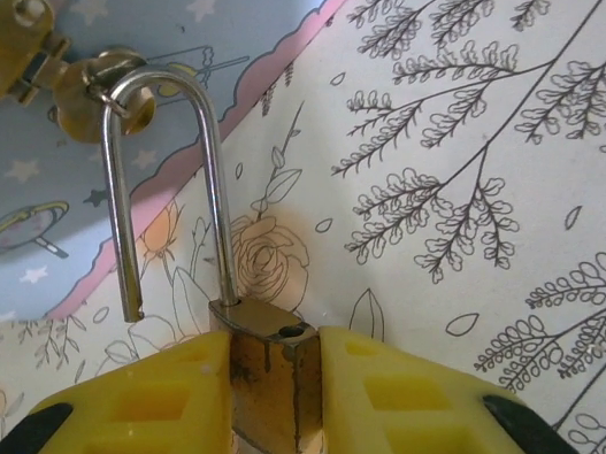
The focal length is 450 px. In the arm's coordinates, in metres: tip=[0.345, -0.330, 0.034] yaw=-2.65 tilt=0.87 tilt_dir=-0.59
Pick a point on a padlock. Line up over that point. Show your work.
Padlock: at (270, 370)
Going straight down, the gripper lands at: (277, 351)
Offset right in the picture: about 0.003 m
Offset up in the picture: about -0.003 m
Picture right, in the arm's axes = (cos(yaw), sin(yaw)) = (cos(-2.65), sin(-2.65)) = (-0.882, -0.472)
Picture up, in the arm's axes = (-sin(yaw), cos(yaw)) = (0.472, -0.882)
Move = offset right * picture right + offset up * picture up = 0.003 * (-0.882, -0.472) + (-0.003) * (0.472, -0.882) = (-0.004, 0.001) m
Goal = tip + move = (0.345, -0.330) + (-0.004, 0.001) = (0.341, -0.329) m
Length of the move = sqrt((-0.004)^2 + 0.001^2) = 0.004 m
Lined up before the move (within 0.02 m)? 0.004 < 0.02, so yes
